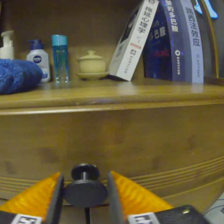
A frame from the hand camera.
| deeper object, the round knob at (85, 187) vs the spot at (158, 33) | The spot at (158, 33). |
| range to the spot at (53, 148) | 13.5 cm. |
| distance from camera to the spot at (6, 217) | 5.4 cm. |
